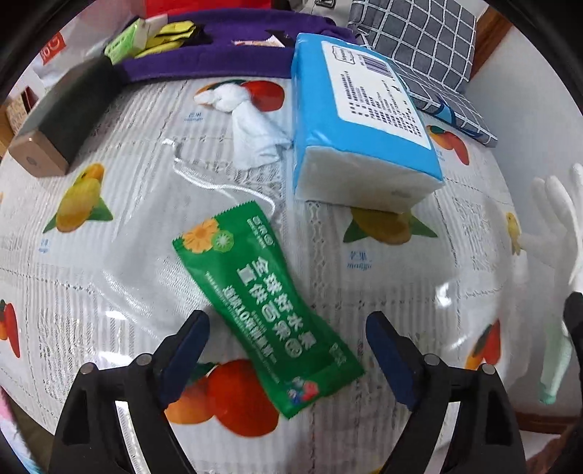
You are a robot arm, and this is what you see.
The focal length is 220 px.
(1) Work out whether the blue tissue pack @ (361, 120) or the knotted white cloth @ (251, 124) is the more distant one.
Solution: The knotted white cloth.
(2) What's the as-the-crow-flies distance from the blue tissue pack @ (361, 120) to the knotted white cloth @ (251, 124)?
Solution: Around 8.5 cm.
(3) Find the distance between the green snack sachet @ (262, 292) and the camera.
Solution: Around 11.6 cm.
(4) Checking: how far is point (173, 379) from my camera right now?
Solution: Around 6.6 cm.
